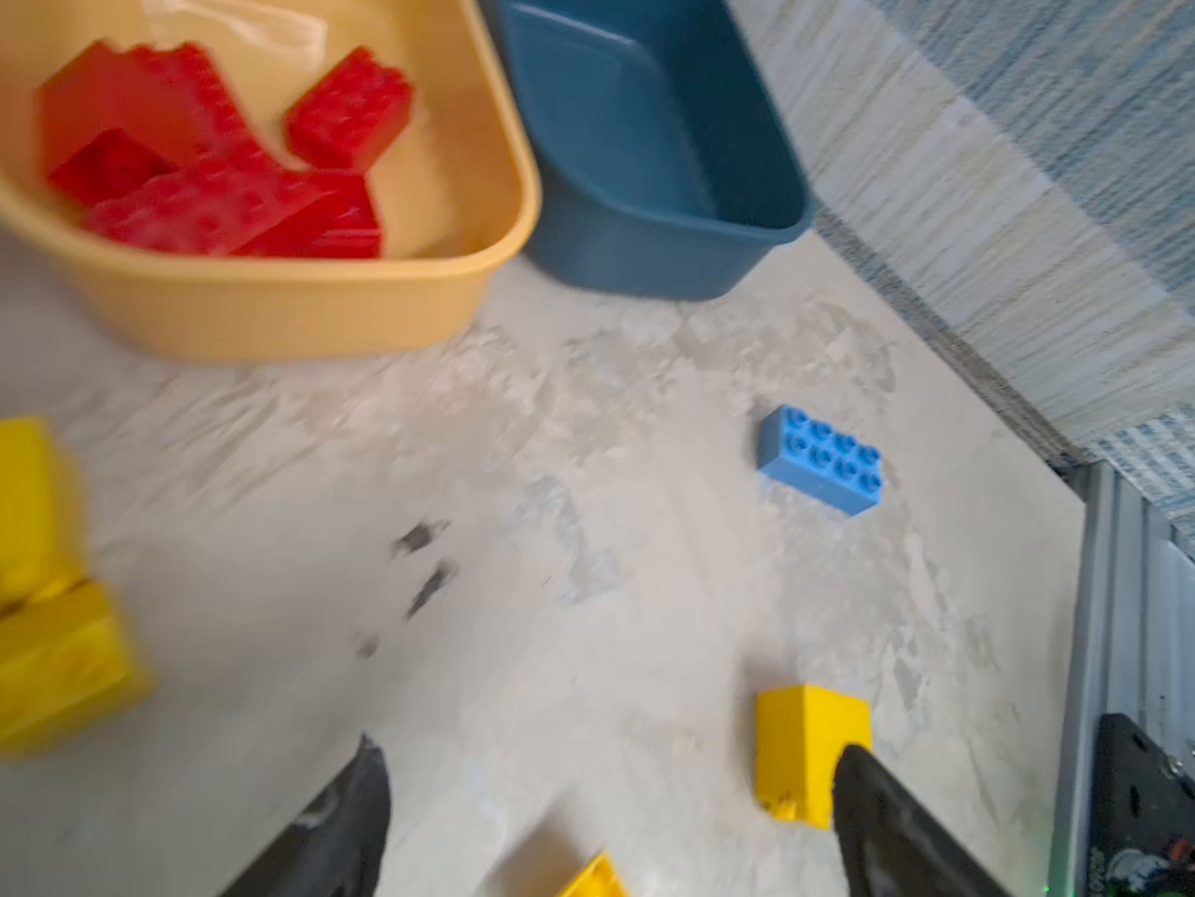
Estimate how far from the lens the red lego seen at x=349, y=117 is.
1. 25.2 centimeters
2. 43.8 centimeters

1

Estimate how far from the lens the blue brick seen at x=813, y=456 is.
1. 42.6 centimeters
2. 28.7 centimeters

2

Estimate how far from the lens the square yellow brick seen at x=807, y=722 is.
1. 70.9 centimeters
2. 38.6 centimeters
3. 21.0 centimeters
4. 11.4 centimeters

3

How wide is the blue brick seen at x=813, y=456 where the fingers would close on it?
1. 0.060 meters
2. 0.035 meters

2

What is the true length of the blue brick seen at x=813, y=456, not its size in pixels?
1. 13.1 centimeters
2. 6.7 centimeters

2

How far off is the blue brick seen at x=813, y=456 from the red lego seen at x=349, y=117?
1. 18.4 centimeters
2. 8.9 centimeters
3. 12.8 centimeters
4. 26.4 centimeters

4

